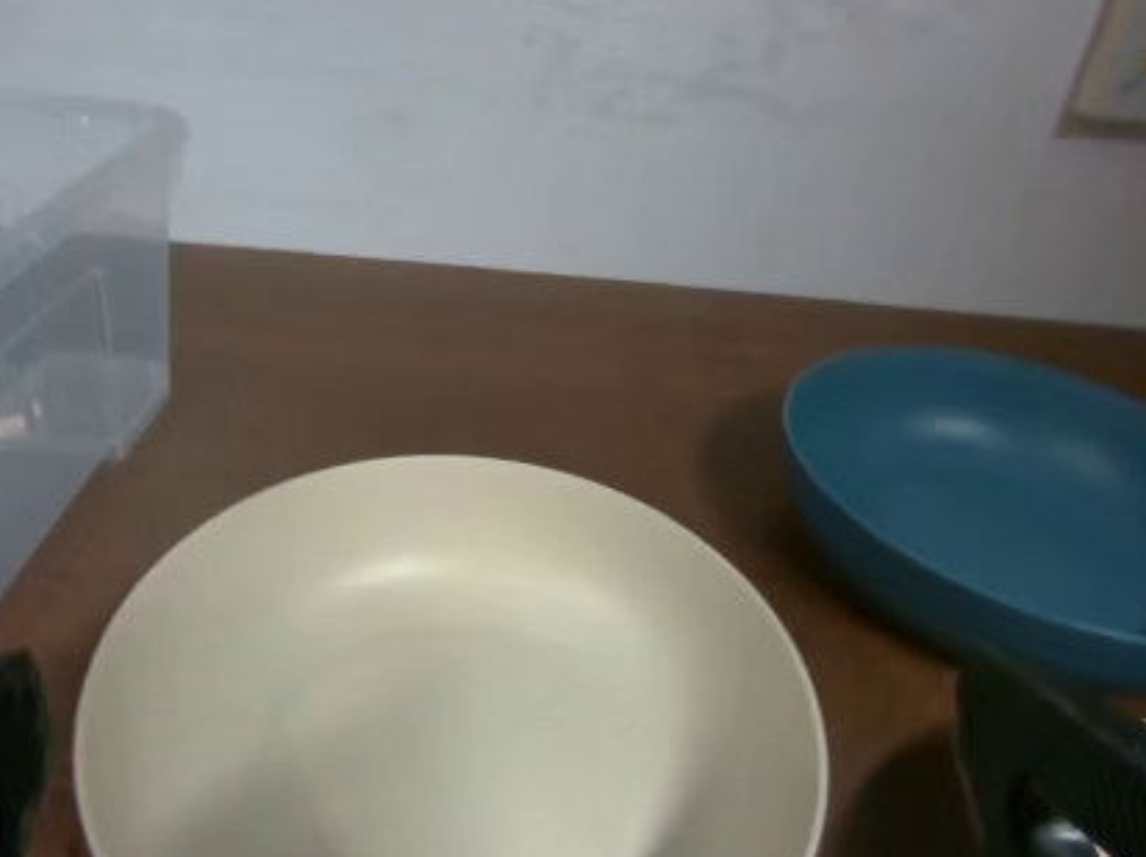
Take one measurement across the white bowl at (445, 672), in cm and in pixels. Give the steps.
Actual size ≈ 20.0 cm
Opposite edges: (92, 664), (800, 664)
Size in pixels = 800 - 92 = 708 px
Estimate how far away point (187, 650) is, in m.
0.276
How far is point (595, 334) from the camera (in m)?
0.548
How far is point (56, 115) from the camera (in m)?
0.417
